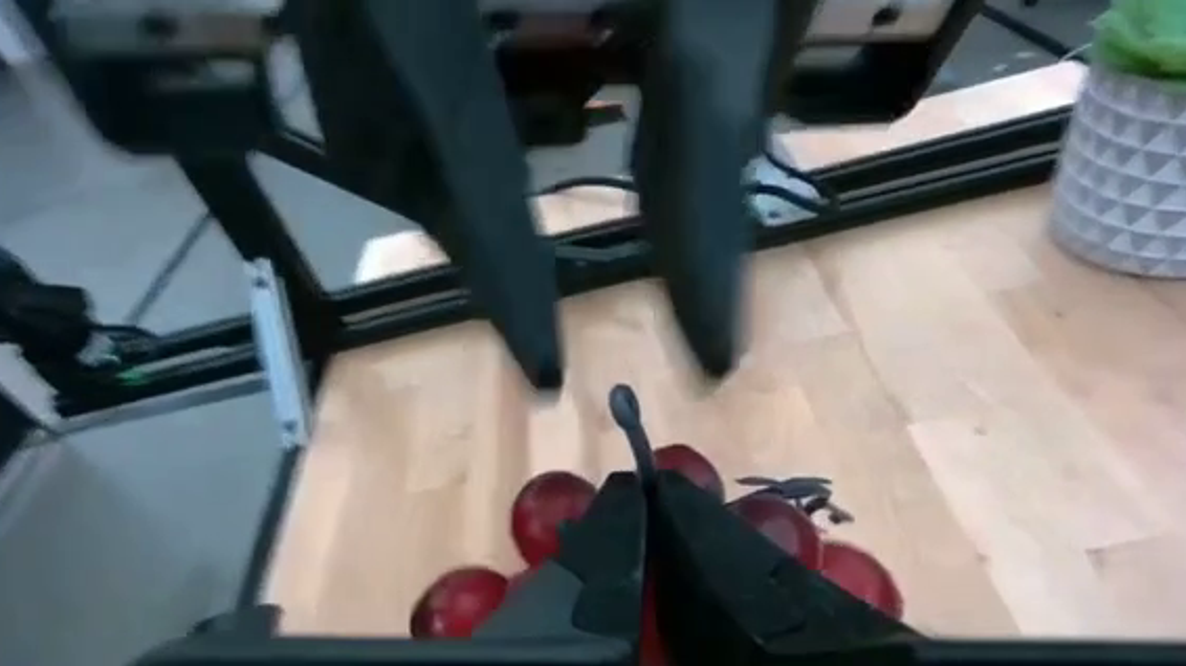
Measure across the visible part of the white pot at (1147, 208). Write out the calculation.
Physical size ≈ 12.0 cm
Edges: (1142, 275), (1162, 85)
Size in pixels = √((1162 − 1142)² + (275 − 85)²) = 191 px
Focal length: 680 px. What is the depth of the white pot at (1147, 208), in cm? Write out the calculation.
Depth = focal length × physical size ÷ size in pixels = 680 × 12.0 ÷ 191 = 42.7 cm
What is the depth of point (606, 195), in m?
0.67
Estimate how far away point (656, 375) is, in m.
0.49
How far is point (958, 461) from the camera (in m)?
0.38
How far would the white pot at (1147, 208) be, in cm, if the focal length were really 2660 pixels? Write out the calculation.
Depth = focal length × physical size ÷ size in pixels = 2660 × 12.0 ÷ 191 = 167.1 cm
